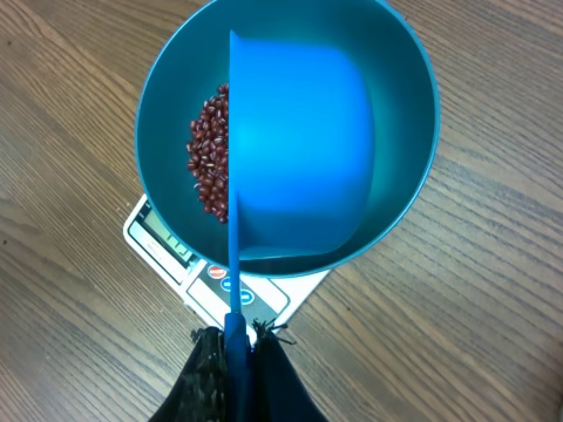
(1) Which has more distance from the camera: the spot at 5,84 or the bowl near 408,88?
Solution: The spot at 5,84.
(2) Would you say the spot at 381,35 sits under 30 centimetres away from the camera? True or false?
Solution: True.
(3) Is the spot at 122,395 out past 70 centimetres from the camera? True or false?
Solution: False.
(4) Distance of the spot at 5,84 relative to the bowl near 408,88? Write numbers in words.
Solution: Forty centimetres.
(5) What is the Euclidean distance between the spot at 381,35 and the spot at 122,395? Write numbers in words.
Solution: Thirty-four centimetres.
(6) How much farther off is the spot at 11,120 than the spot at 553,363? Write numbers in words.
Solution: Ten centimetres.
